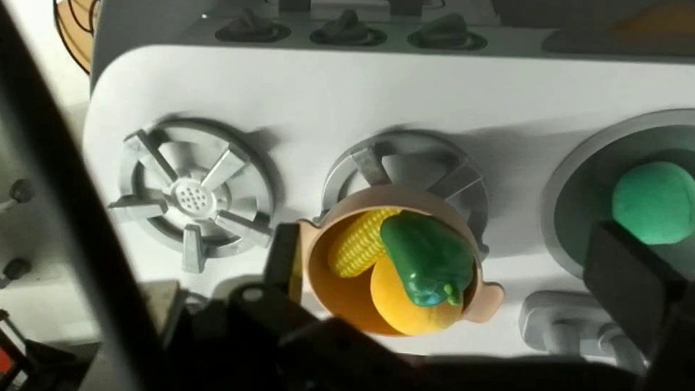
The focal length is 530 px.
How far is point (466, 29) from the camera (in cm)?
38.6
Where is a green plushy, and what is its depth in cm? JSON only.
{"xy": [657, 203], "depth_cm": 38.5}
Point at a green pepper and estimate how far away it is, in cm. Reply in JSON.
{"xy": [430, 255], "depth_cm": 31.0}
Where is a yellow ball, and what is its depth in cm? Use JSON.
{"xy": [415, 320], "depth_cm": 35.4}
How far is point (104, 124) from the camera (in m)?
0.415
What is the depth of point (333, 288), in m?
0.394
